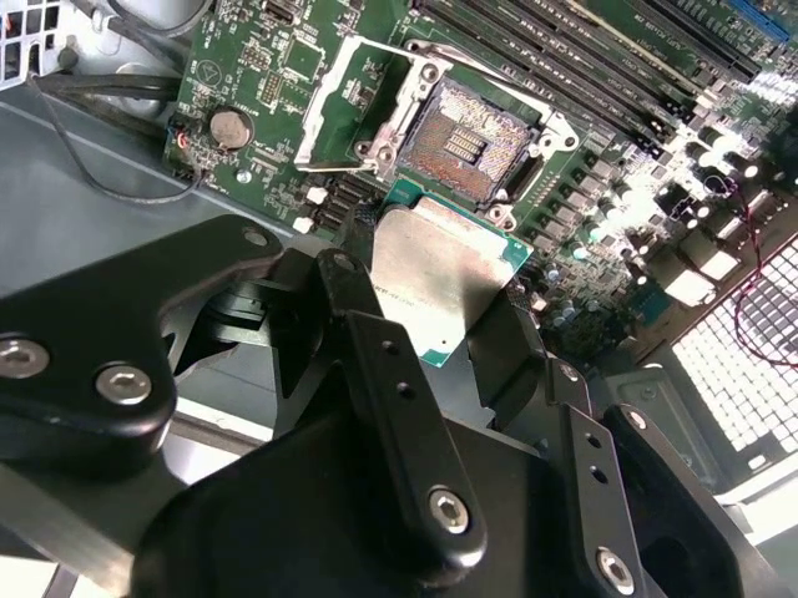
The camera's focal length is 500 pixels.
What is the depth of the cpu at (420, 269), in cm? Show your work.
Actual size ~ 4.0 cm
Endpoints: (373, 242), (485, 308)
Apparent size = sqrt((485 - 373)**2 + (308 - 242)**2) = 130 px
Distance from the camera = focal length * actual size / apparent size = 500 * 4.0 / 130 = 15.4 cm
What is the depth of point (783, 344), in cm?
23.3
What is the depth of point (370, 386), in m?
0.078
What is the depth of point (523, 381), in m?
0.128
